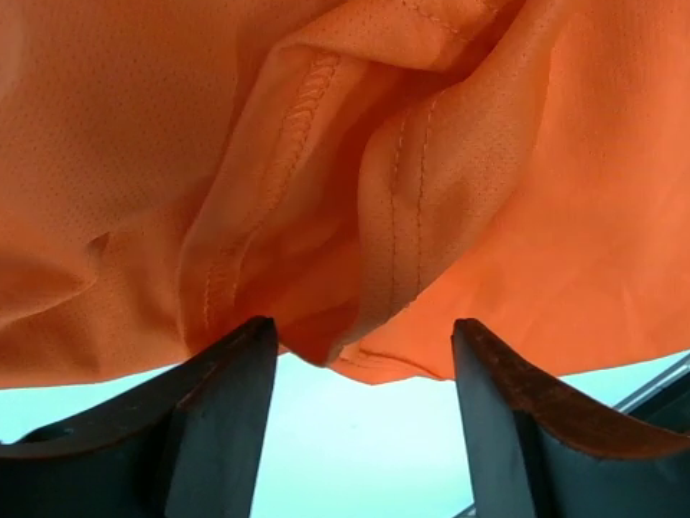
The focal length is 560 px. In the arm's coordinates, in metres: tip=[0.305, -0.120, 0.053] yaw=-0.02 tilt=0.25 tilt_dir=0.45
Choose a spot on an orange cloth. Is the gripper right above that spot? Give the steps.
Orange cloth: pixel (144, 131)
Going straight down, the gripper lands at: (364, 318)
Gap right in the picture ≈ -0.040 m
Gap up in the picture ≈ 0.058 m
Picture right, in the arm's axes = (cos(yaw), sin(yaw)) = (cos(-0.02), sin(-0.02)) = (1.000, -0.020)
Picture up, in the arm's axes = (-sin(yaw), cos(yaw)) = (0.020, 1.000)
Move = gap right × picture right + gap up × picture up = -0.040 × (1.000, -0.020) + 0.058 × (0.020, 1.000) = (-0.039, 0.059) m
Goal = tip + move = (0.305, -0.120) + (-0.039, 0.059) = (0.266, -0.061) m
Length of the move = √((-0.039)² + 0.059²) = 0.071 m
Lined up (within 0.02 m)? 0.071 ≥ 0.02, so no
